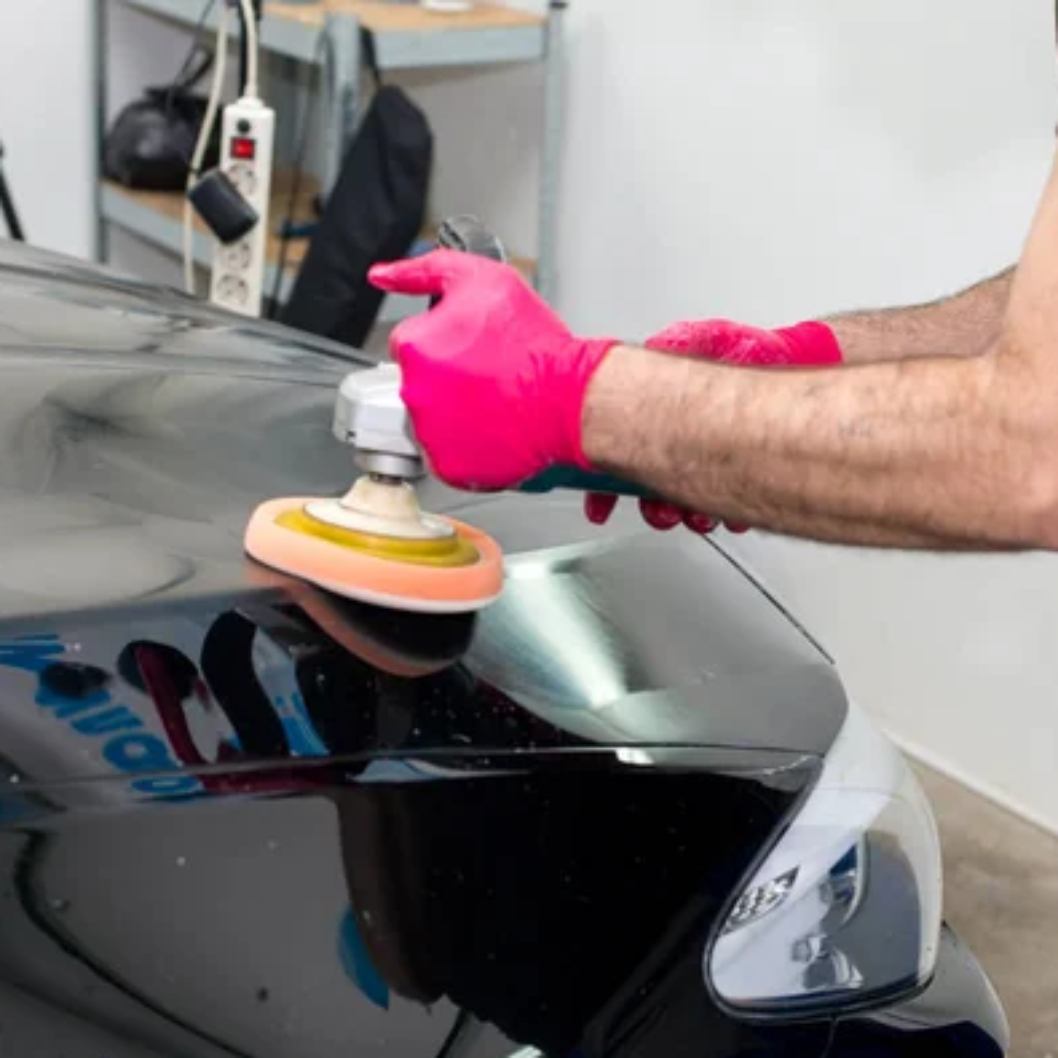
Measured point to point, the orange polishing pad at (x=376, y=563) and the car headlight at (x=839, y=895) are 1.2 feet apart.
Tip to tip, the orange polishing pad measures about 0.5 feet.
Of the orange polishing pad and the black bag at (x=365, y=215), the camera is closer to the orange polishing pad.
